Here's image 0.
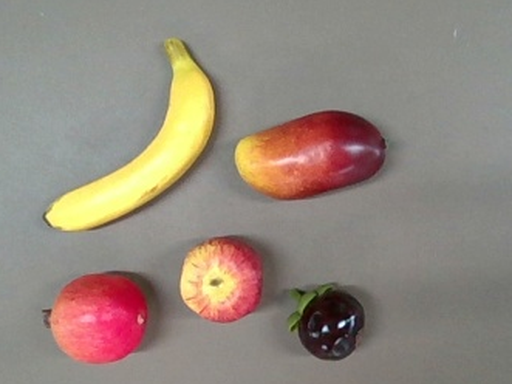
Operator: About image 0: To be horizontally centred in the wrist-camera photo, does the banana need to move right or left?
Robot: right
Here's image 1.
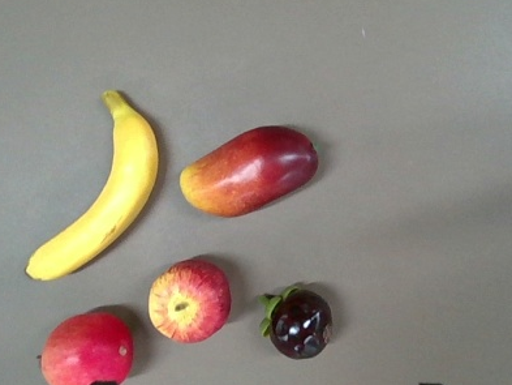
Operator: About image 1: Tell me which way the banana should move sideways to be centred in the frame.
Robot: right
